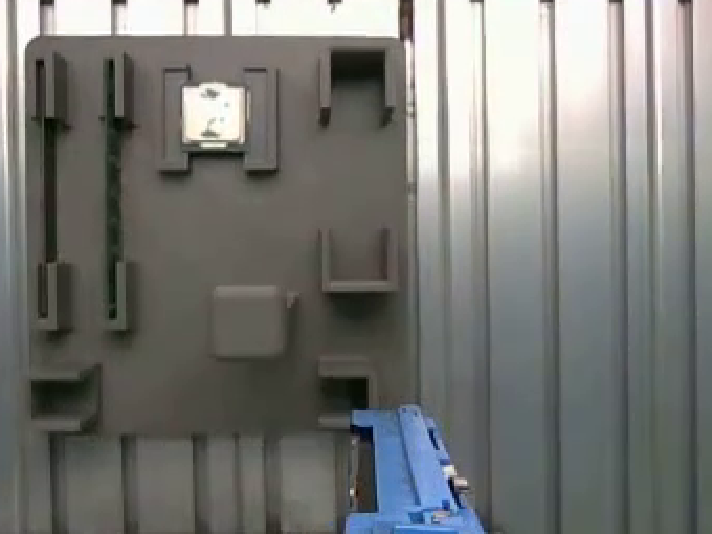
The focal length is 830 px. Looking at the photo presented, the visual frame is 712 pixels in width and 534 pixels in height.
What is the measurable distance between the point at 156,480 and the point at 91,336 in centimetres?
8.8

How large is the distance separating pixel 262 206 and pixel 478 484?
0.651 ft

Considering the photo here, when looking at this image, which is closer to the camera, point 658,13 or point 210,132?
point 210,132

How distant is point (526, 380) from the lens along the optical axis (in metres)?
0.468

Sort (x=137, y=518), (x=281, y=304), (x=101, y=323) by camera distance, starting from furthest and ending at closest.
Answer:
(x=137, y=518), (x=101, y=323), (x=281, y=304)

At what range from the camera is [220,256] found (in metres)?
0.457

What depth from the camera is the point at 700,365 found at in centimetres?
47.1

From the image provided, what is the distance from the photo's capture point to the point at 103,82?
1.412 feet

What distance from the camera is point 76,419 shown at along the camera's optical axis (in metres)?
0.421

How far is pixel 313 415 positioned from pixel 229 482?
61 millimetres

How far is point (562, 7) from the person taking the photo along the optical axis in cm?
47.0

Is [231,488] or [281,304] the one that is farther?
[231,488]

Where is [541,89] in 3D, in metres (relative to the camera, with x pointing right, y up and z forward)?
(0.105, 0.101, 0.470)

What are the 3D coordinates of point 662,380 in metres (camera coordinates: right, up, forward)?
(0.176, -0.065, 0.470)

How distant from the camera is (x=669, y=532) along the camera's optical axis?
0.470 m

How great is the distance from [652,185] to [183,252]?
0.267 m

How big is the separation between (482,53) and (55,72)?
0.231 m

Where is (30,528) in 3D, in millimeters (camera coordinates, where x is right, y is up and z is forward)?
(-182, -147, 461)

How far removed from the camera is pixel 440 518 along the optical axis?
0.518 feet

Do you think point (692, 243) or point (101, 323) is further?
point (692, 243)

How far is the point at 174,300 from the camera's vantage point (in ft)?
1.498

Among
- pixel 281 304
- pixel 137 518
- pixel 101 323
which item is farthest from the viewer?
pixel 137 518

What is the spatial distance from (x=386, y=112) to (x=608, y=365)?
0.625 feet
